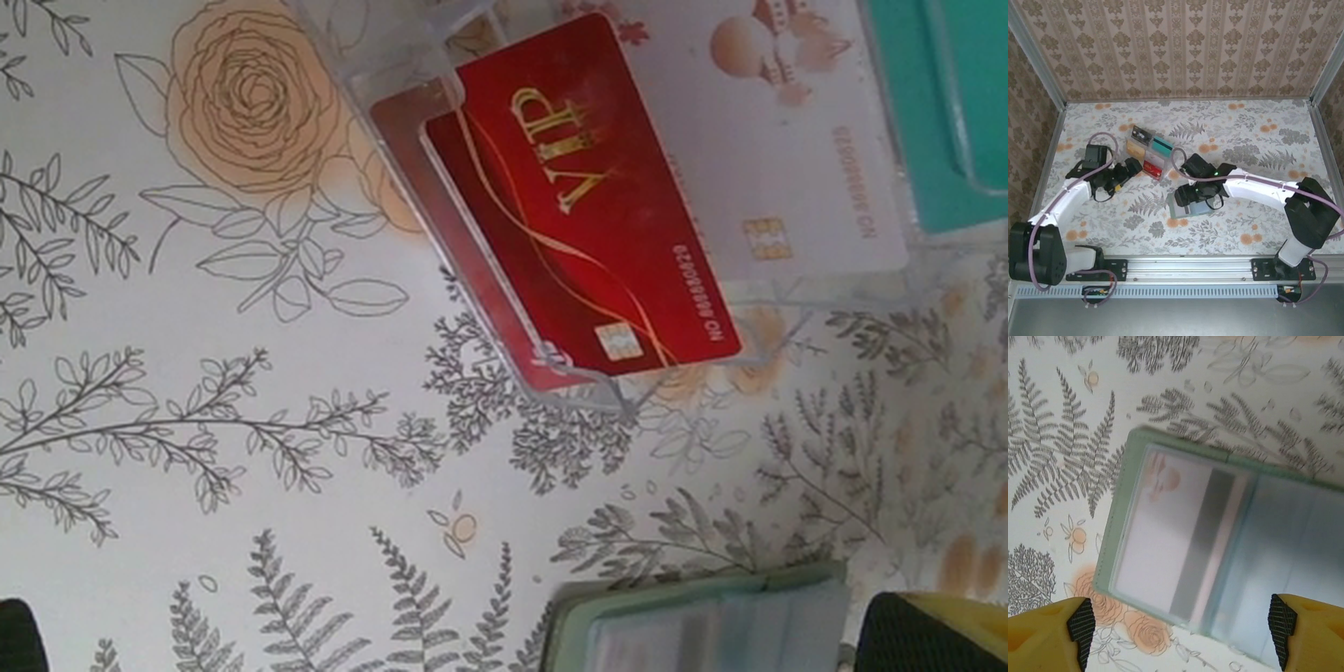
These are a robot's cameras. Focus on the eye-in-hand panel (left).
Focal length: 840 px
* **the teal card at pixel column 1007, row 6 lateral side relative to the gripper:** Right
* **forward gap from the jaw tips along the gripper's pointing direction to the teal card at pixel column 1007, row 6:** 9.9 cm
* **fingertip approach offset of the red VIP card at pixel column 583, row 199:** 10.1 cm
